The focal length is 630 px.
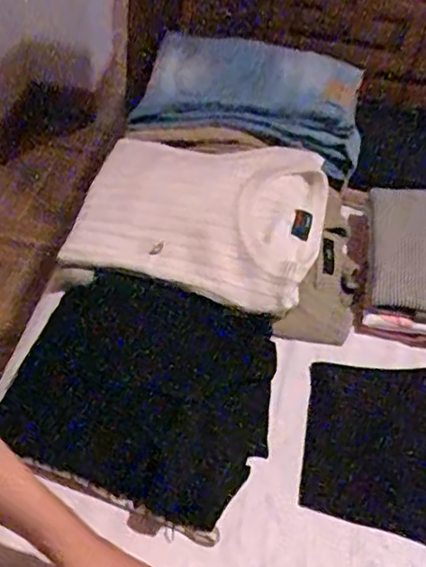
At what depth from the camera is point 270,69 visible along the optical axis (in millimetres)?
881

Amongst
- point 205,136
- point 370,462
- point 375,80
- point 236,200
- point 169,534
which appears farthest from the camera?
point 375,80

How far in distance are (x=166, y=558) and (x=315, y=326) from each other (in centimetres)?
30.1

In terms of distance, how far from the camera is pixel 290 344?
0.710 m

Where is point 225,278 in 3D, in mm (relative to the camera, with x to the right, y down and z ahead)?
(14, -5, 693)

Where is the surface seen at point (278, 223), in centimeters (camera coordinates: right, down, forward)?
(7.5, -6.9, 73.2)

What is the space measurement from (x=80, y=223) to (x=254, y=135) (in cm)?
27.6

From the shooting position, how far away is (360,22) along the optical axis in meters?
1.058

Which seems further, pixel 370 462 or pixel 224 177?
pixel 224 177

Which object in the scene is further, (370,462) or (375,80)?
(375,80)

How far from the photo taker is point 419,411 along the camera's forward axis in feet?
2.174

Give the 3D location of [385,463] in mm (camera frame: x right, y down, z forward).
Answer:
(175, 182, 647)

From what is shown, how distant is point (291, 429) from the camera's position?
0.653 meters

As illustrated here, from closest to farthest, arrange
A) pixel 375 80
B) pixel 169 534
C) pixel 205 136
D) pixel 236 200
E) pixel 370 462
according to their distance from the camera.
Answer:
1. pixel 169 534
2. pixel 370 462
3. pixel 236 200
4. pixel 205 136
5. pixel 375 80

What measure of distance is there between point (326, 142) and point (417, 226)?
16.6 cm

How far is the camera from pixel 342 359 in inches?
27.54

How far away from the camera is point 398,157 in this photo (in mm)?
1157

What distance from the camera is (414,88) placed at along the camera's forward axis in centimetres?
107.5

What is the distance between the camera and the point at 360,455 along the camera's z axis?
0.651 m

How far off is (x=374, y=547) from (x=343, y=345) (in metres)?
0.224

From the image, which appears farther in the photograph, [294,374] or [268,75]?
[268,75]

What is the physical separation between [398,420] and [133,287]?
322mm

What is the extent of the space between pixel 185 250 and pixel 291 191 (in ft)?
0.516
